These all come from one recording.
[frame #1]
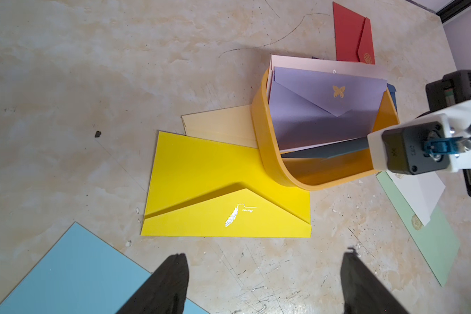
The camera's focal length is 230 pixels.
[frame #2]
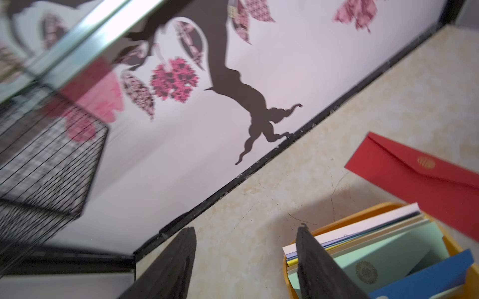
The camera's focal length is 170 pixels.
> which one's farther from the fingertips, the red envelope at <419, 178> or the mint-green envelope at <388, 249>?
the red envelope
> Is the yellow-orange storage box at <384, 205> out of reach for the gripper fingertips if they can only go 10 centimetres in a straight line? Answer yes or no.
yes
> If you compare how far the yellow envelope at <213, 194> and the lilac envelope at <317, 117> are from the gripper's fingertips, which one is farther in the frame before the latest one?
the lilac envelope
